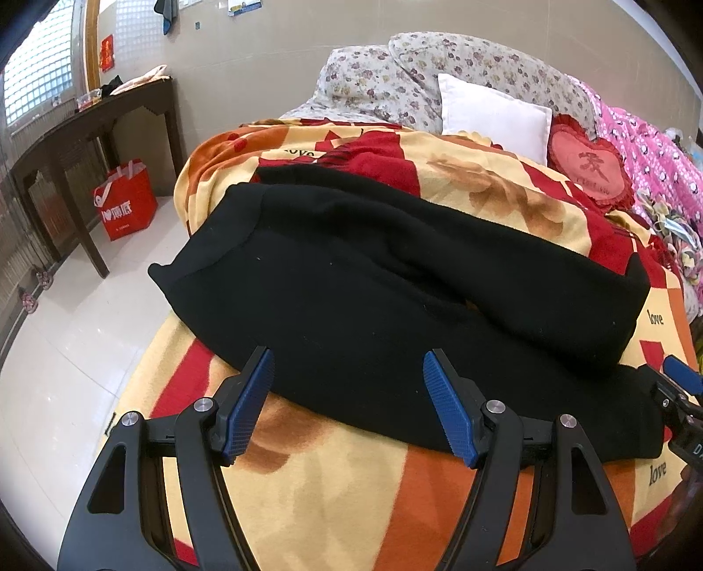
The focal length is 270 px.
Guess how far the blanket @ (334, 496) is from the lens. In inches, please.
~5 in
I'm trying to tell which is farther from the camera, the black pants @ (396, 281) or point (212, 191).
point (212, 191)
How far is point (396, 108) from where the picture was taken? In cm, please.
~72 cm
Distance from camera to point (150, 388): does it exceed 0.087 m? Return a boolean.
true
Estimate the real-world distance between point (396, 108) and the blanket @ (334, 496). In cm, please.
~93 cm
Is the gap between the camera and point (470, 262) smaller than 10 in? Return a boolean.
true
